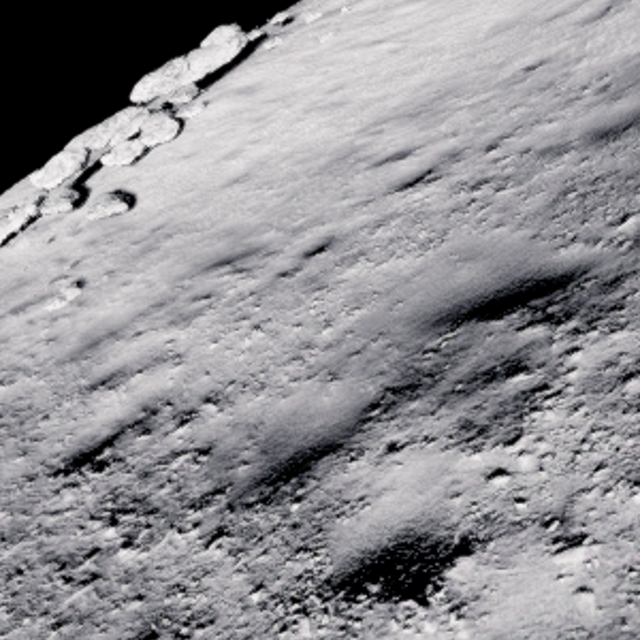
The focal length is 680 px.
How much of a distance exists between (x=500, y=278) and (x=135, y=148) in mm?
10248

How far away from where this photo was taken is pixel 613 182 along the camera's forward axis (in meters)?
5.10

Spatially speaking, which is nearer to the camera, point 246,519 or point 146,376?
point 246,519

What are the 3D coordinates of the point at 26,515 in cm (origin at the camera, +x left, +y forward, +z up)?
(217, 547, -137)

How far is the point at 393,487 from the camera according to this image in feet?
12.2

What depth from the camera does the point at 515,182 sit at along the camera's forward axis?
20.1ft

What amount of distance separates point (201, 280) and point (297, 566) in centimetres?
461

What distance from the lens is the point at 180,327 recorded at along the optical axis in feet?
23.0

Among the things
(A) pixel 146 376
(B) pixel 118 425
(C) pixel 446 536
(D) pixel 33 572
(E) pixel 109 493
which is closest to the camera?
(C) pixel 446 536

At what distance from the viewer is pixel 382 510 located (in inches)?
143

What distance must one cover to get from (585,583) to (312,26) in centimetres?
1571

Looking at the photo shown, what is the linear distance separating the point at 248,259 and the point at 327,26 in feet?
33.2

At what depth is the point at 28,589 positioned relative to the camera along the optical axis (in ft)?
15.5

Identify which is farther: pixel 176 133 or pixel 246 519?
pixel 176 133

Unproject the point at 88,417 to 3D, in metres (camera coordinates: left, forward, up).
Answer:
(2.05, 6.35, -0.79)

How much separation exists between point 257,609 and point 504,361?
1.80m

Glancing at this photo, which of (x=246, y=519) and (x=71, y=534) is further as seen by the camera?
(x=71, y=534)

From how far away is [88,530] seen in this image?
16.4ft

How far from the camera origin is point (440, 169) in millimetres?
7221

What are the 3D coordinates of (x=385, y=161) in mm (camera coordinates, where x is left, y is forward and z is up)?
(-810, 8297, 2006)

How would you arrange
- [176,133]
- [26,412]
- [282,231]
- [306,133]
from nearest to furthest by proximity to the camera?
[26,412] → [282,231] → [306,133] → [176,133]

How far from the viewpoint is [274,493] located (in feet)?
13.9

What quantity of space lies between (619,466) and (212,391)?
133 inches
